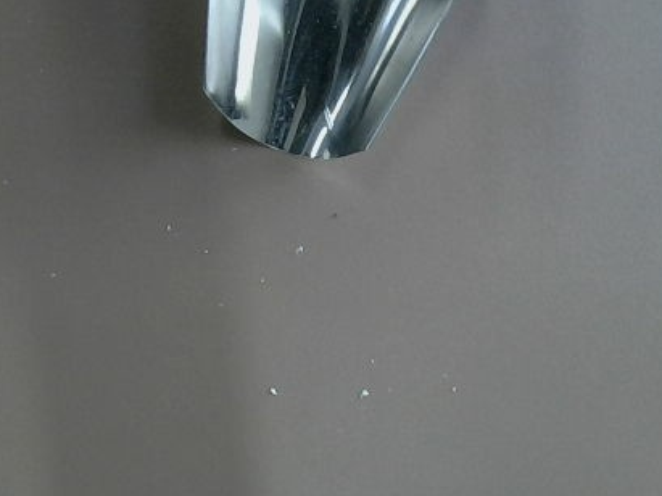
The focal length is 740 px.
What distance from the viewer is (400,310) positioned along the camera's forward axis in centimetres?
31.4

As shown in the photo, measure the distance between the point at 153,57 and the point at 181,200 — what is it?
0.196 ft

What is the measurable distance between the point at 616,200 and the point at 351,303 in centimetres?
11.6

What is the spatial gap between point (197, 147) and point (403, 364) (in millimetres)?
126

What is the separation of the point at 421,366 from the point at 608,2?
0.165 metres

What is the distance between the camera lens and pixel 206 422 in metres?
0.323

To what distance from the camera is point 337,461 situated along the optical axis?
12.69 inches

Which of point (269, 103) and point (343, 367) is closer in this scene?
point (269, 103)

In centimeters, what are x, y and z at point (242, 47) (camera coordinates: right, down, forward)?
(-3.4, -7.6, 28.2)

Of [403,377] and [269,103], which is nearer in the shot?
[269,103]

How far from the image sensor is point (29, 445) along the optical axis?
0.327m

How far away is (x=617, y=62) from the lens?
0.982 ft

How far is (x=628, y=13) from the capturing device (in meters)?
0.297

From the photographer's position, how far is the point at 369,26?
0.279m

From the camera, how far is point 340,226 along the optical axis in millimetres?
311

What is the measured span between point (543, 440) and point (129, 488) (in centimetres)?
18.1

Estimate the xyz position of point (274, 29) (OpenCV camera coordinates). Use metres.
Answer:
(-0.021, -0.083, 0.283)

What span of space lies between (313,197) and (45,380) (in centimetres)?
14.2

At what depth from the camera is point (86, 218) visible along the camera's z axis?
0.315 m

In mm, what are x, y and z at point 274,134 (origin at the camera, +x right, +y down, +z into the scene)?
(-22, -45, 295)

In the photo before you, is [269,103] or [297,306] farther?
[297,306]
